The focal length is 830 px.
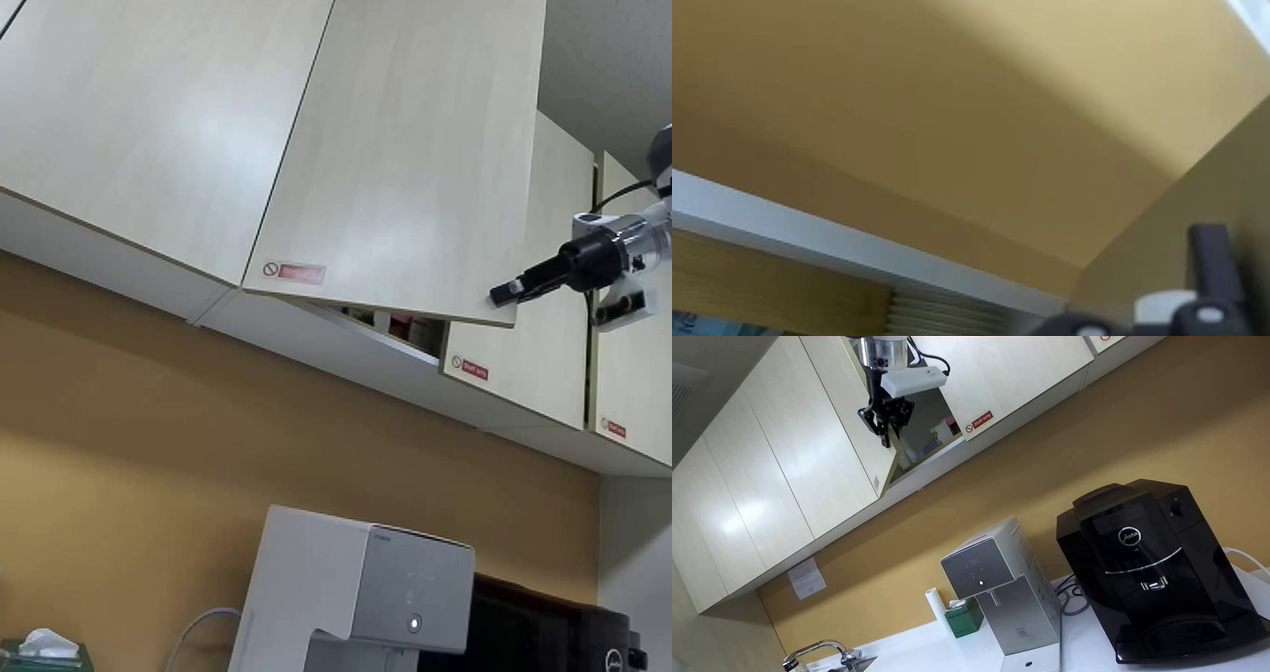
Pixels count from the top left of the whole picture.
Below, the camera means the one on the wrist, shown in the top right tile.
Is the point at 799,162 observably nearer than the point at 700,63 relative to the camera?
No

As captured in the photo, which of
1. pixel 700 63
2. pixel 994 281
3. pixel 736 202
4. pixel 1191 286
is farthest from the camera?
pixel 700 63

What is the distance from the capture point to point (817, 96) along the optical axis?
2.475 ft

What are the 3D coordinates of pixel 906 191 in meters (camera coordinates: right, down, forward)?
(-0.059, 0.024, 0.834)

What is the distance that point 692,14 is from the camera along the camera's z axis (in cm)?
67.2

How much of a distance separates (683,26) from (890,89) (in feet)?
0.66

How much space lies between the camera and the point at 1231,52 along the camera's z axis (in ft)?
4.71

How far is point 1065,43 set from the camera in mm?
1037

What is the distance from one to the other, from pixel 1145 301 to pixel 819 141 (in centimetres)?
64.0

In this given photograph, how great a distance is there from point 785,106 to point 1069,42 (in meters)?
0.43

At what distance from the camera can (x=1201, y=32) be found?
133.5 centimetres

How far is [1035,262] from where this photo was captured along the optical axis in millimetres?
990

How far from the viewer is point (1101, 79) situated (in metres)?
1.10

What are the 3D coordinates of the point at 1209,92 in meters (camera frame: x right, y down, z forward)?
(0.402, -0.129, 1.361)

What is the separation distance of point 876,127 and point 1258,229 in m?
0.67

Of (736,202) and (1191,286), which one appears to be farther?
(736,202)

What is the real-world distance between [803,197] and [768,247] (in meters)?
0.34

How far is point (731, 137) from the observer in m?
0.69

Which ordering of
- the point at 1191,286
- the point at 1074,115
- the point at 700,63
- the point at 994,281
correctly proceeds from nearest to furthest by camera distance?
1. the point at 1191,286
2. the point at 994,281
3. the point at 700,63
4. the point at 1074,115

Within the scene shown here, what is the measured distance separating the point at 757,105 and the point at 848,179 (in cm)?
10.8

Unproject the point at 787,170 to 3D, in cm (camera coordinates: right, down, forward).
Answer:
(-14.8, 0.3, 73.3)

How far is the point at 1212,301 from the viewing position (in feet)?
0.41
